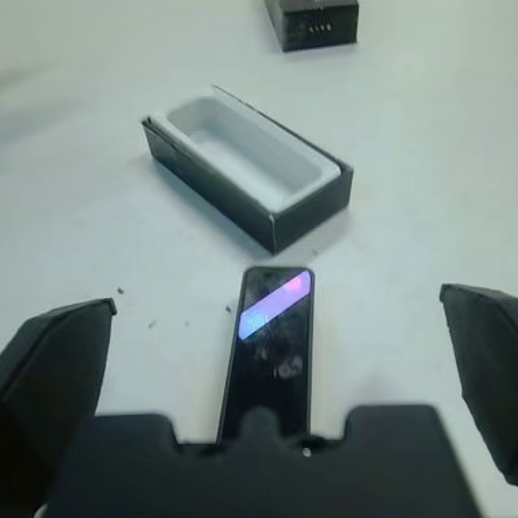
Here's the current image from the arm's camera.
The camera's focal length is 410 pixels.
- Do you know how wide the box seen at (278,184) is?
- 0.05 m.
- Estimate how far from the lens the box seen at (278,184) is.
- 0.21 m.
